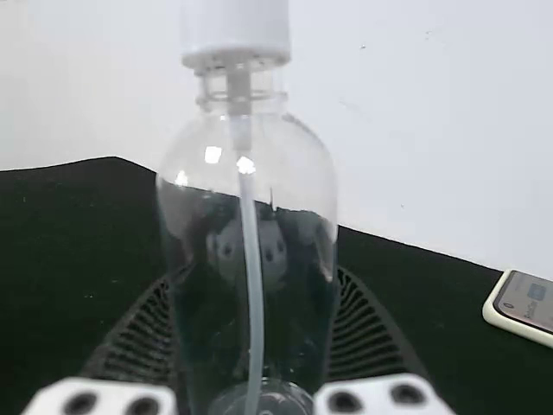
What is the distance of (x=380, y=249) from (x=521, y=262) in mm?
106

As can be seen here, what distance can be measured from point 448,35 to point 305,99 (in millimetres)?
126

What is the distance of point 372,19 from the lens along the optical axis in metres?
0.318

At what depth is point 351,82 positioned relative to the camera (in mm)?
343

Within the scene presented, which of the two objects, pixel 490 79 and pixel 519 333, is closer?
pixel 519 333

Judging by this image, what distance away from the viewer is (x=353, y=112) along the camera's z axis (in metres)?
0.349

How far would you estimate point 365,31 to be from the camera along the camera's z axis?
12.76 inches

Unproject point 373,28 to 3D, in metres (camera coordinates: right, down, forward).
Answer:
(0.083, -0.143, 0.320)

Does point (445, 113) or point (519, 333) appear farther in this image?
point (445, 113)

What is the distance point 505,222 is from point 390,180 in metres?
0.094

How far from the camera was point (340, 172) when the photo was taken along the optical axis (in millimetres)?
368

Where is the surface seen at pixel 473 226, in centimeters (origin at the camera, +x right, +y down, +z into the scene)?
(16.2, 1.8, 31.5)

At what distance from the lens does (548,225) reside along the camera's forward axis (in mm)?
286

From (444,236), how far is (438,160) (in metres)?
0.064

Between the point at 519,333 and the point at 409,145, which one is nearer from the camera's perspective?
the point at 519,333

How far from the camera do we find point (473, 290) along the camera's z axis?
0.252 m

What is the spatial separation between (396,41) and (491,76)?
0.077 m

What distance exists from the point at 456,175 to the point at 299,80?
160mm

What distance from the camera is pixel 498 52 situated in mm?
280

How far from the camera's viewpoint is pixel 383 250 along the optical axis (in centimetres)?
29.5

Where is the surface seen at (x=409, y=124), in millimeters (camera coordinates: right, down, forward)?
(115, -66, 328)
